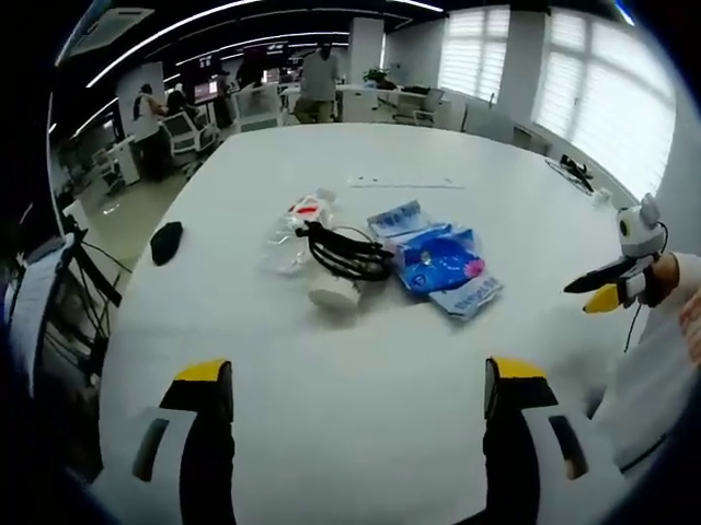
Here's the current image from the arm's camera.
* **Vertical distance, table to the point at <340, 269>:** 55 millimetres
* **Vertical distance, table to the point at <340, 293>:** 49 millimetres
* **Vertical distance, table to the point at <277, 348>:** 0 millimetres
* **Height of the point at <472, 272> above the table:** 20 millimetres
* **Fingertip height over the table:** 118 millimetres
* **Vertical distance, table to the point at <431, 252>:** 26 millimetres
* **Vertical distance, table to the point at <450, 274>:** 19 millimetres
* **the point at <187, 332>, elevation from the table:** 0 millimetres
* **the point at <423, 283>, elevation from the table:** 21 millimetres
